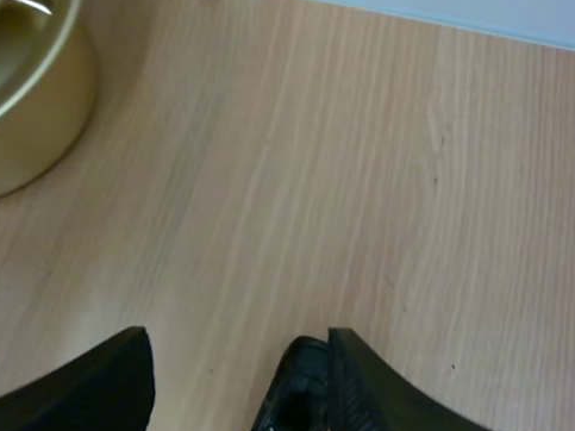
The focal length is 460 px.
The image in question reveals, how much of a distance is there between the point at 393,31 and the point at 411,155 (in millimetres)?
77

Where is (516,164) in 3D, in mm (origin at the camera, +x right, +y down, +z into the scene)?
(115, -25, 230)

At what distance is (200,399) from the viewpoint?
0.195 metres

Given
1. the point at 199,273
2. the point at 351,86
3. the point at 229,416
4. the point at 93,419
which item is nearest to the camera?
the point at 93,419

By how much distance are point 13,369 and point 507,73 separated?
28.3 cm

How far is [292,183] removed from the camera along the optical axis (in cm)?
22.8

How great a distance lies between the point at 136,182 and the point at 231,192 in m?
0.048

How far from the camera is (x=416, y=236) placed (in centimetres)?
21.8

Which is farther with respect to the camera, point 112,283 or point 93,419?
point 112,283

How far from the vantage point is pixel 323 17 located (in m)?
0.261

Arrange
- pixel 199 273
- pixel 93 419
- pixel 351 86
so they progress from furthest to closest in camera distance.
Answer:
pixel 351 86 → pixel 199 273 → pixel 93 419

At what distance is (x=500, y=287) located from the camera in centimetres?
20.9

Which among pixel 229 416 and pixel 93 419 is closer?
pixel 93 419

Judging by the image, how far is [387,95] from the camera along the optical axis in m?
0.244

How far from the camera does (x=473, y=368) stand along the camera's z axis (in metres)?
0.198

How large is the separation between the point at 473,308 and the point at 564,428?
0.060m

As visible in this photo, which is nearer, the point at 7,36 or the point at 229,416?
the point at 229,416

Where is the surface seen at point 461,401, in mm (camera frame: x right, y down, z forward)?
(74, 79, 193)

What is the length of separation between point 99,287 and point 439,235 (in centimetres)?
16.1

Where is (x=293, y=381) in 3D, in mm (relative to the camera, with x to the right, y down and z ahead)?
(2, 65, 178)

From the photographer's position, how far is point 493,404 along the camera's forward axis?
19.3 centimetres

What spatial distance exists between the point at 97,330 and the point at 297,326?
0.089 m

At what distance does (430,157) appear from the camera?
0.232 metres
